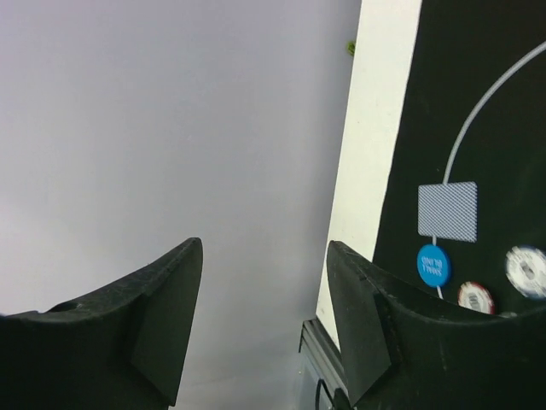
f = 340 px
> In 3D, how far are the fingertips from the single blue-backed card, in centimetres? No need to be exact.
32 centimetres
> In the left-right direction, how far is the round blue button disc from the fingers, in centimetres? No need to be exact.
right 20 centimetres
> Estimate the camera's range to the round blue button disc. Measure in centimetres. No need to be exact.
40 centimetres
